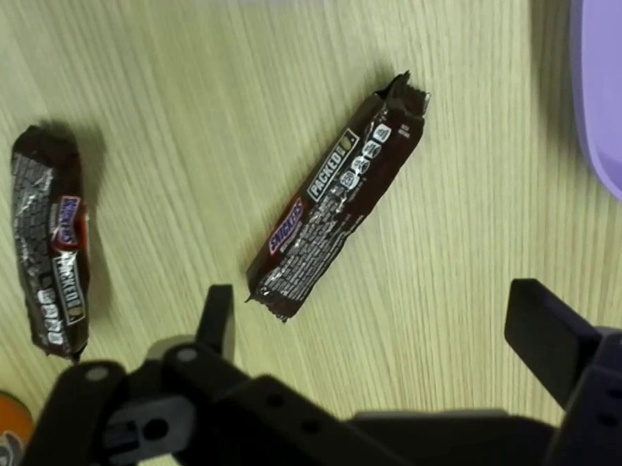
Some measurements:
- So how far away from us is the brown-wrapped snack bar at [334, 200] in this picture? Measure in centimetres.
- About 24.5cm.
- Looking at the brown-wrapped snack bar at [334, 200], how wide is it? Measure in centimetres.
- About 3.5cm.
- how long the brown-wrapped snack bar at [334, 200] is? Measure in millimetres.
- About 133mm.
